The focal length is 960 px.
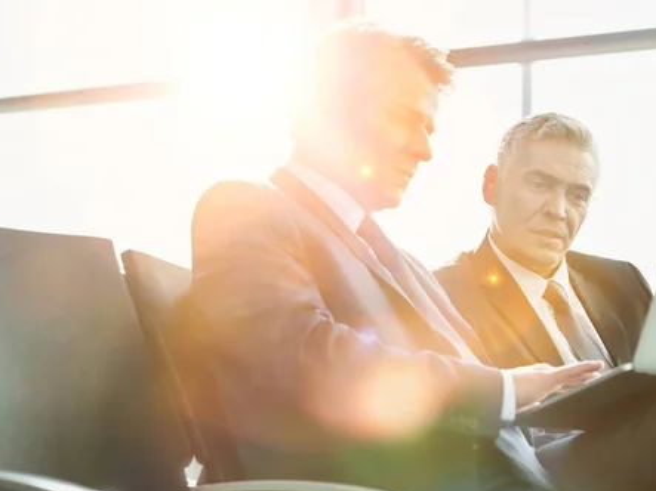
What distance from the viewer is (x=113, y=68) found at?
3.25 m

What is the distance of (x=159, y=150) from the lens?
125 inches

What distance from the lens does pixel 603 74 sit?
2636 mm

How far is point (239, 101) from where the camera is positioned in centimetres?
303

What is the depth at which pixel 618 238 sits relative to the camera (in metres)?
2.59

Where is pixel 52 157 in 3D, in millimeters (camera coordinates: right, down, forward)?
(-955, -306, 3376)

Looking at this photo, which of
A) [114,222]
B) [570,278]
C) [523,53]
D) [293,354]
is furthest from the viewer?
[114,222]

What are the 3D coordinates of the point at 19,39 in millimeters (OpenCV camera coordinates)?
(-1117, -750, 3536)

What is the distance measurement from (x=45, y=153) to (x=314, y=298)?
2264 mm

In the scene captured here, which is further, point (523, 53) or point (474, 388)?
point (523, 53)

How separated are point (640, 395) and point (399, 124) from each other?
24.2 inches

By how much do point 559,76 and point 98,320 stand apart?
1717mm

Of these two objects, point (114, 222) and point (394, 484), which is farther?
point (114, 222)

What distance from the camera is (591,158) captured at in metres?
2.24

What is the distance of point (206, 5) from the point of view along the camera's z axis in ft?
10.5

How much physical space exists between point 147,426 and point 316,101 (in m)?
0.65

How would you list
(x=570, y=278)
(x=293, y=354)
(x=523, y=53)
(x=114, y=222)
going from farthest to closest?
1. (x=114, y=222)
2. (x=523, y=53)
3. (x=570, y=278)
4. (x=293, y=354)

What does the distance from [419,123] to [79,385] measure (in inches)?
29.3

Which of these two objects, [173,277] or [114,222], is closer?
[173,277]

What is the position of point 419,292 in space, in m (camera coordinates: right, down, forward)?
(0.16, 0.08, 1.63)

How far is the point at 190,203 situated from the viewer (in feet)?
10.3

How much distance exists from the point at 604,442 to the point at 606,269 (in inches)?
31.6

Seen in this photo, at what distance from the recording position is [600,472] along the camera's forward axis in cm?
145
